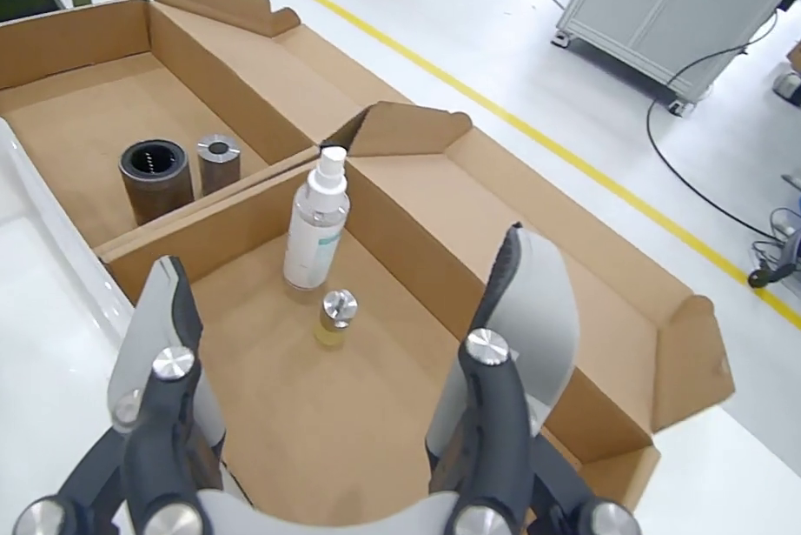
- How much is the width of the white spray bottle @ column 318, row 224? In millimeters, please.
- 39 mm
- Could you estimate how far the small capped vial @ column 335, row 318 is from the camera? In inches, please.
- 11.9 in
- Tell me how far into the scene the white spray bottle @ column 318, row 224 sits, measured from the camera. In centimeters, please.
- 29.2 cm
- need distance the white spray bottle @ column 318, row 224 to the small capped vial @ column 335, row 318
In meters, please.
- 0.070 m
